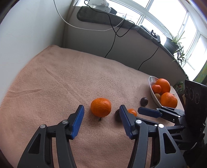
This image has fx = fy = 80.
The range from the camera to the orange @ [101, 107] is 0.128 meters.
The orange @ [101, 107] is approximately 0.037 meters in width.
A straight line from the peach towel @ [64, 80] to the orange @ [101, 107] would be 0.105 meters long.
